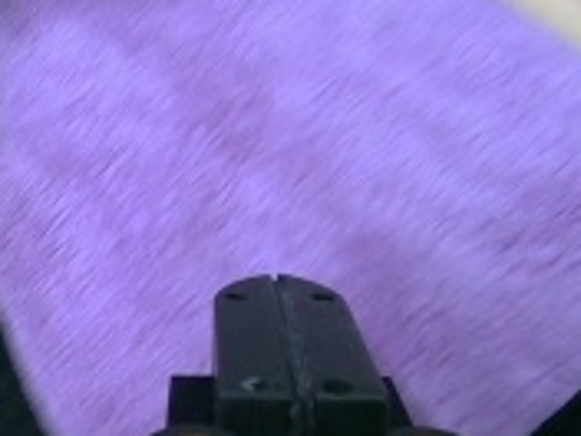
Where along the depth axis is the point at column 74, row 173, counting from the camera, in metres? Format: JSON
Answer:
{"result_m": 0.161}
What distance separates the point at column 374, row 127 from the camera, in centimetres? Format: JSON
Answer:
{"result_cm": 15.4}
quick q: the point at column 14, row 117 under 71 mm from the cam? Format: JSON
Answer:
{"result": false}
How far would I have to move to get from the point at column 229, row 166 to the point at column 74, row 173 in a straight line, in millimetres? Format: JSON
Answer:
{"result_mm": 36}
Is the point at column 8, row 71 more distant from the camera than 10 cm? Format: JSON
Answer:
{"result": true}
